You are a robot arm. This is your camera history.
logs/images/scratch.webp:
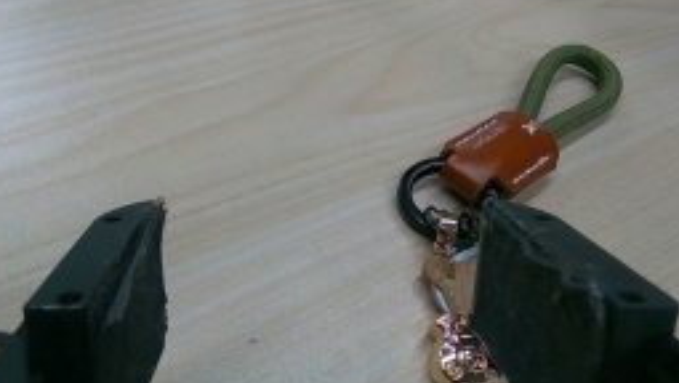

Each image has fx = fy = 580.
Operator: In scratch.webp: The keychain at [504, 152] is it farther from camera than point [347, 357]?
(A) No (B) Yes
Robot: (B) Yes
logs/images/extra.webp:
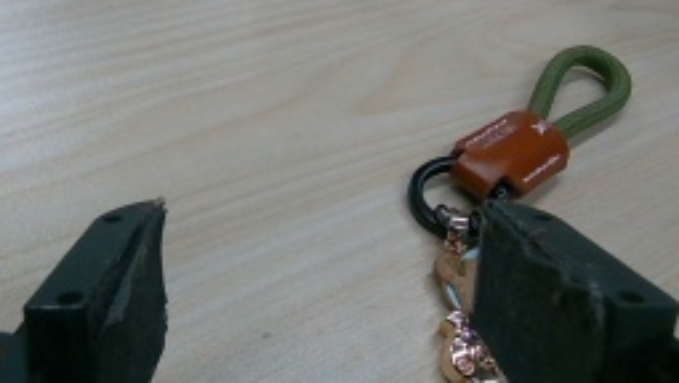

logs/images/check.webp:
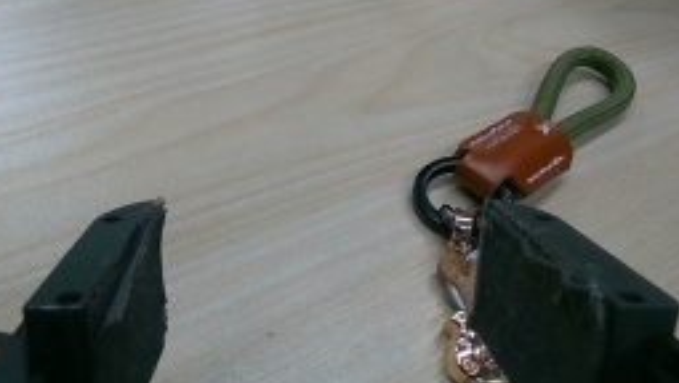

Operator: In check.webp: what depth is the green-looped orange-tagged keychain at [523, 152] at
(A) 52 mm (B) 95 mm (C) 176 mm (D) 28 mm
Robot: (C) 176 mm
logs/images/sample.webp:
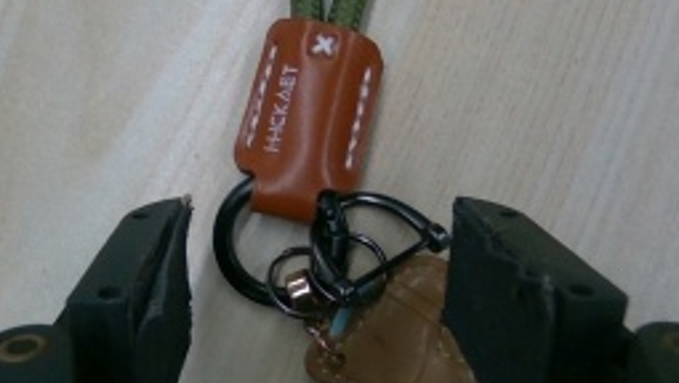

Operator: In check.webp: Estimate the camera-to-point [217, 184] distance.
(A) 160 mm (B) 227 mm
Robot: (A) 160 mm
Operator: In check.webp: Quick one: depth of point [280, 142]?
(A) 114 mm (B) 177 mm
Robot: (B) 177 mm
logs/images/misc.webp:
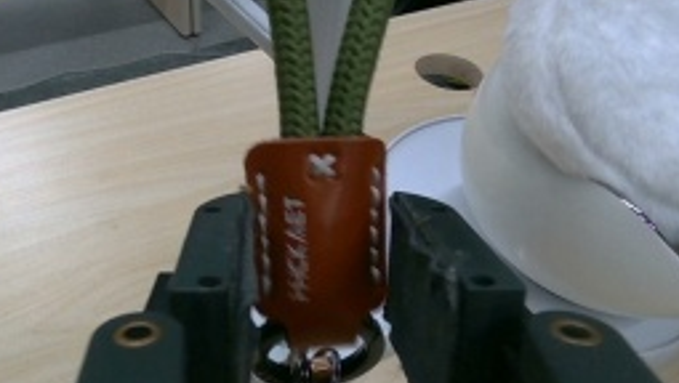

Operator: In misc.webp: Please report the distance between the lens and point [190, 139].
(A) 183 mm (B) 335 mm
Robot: (B) 335 mm
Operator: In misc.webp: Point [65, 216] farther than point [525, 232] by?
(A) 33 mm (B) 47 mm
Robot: (B) 47 mm
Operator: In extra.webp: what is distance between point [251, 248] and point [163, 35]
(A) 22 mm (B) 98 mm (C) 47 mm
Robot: (B) 98 mm
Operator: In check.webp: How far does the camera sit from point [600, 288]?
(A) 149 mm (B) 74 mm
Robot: (B) 74 mm
